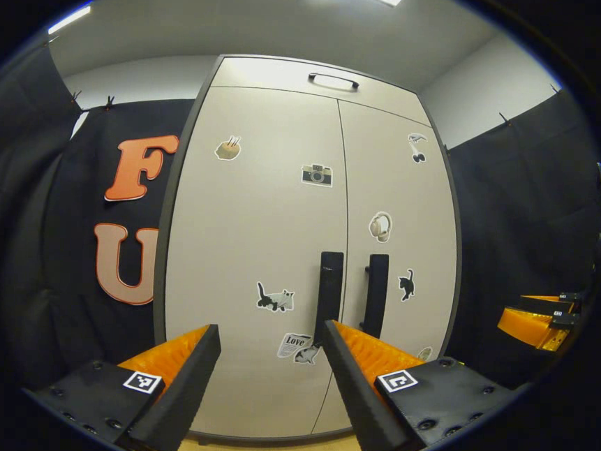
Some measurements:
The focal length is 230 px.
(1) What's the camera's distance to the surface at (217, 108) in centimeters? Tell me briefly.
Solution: Its depth is about 32.1 cm.
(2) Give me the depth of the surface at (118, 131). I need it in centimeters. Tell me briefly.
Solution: Around 65.1 cm.
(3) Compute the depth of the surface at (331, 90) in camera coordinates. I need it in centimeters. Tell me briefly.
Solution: Roughly 38.7 cm.
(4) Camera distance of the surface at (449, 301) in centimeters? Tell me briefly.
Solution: 33.5 cm.
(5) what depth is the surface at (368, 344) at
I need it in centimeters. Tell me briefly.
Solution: Maybe 11.0 cm.
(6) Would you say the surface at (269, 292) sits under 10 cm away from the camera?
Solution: no
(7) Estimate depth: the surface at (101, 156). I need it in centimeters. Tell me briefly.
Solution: The camera is 60.5 cm from the surface at (101, 156).
